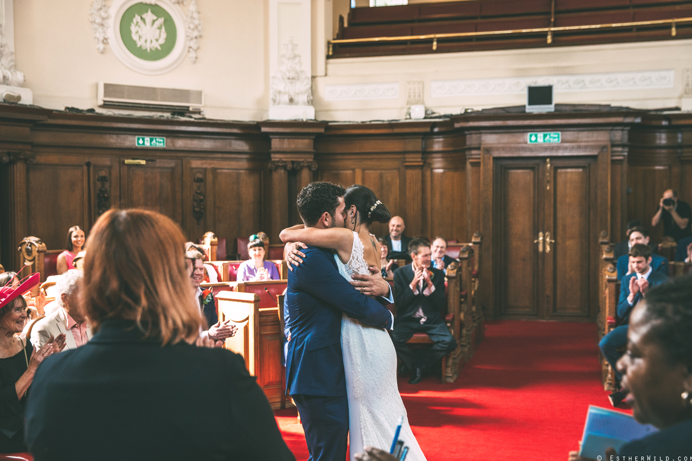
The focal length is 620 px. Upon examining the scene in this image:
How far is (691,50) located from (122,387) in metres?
9.73

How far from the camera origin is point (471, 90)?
30.9ft

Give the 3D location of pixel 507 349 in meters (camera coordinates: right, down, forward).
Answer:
(1.81, 1.33, 6.91)

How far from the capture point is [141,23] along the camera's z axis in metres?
9.51

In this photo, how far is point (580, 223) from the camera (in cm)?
880

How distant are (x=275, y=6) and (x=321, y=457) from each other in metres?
8.68

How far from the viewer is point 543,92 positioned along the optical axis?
8.87 meters

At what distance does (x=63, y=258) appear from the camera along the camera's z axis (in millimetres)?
6791

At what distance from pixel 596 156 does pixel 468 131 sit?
181 centimetres

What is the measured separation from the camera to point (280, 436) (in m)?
1.16

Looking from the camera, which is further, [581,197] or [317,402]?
[581,197]

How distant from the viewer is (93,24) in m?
9.15

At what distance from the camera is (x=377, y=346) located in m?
2.49

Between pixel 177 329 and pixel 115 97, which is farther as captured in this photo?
pixel 115 97

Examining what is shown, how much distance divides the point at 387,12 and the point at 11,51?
19.1 feet

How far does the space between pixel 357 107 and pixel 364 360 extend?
7778mm

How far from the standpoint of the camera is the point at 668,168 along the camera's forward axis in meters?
8.96

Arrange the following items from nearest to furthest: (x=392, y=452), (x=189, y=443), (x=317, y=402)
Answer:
1. (x=189, y=443)
2. (x=392, y=452)
3. (x=317, y=402)

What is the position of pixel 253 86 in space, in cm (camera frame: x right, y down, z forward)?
(-151, -233, 999)

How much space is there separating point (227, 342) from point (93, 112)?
18.2 feet

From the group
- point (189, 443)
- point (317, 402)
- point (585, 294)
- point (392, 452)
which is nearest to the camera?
point (189, 443)

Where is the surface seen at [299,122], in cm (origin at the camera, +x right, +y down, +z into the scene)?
(-72, -167, 953)

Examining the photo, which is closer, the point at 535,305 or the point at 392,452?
the point at 392,452
